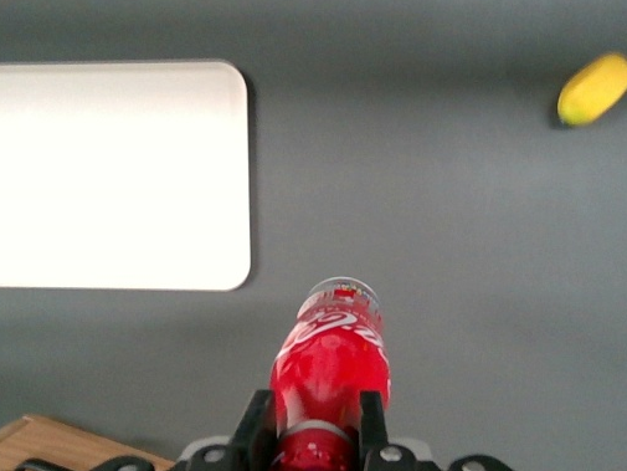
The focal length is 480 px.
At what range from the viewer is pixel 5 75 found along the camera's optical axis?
592mm

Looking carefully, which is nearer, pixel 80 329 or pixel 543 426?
pixel 543 426

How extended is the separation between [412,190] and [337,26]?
0.679 feet

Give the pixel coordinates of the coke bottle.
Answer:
(328, 420)

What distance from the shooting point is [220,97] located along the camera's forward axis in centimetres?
57.0

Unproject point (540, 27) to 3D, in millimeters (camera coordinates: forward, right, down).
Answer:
(533, 257, -235)

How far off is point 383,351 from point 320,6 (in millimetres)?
480

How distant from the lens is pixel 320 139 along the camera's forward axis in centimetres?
56.4

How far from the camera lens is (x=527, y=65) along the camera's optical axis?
1.762ft

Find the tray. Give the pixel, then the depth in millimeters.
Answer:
[99, 177], 590 millimeters

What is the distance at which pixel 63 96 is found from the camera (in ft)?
1.93

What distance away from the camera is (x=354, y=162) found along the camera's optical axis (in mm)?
562

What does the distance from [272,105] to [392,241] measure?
0.699ft

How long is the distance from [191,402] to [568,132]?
55.7 cm

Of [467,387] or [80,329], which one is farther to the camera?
[80,329]

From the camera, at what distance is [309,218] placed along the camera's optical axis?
1.875ft

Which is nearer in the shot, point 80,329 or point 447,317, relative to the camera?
point 447,317

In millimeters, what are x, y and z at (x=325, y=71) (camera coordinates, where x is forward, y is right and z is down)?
(558, 15, -189)

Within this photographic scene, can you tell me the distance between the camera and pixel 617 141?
0.53 meters
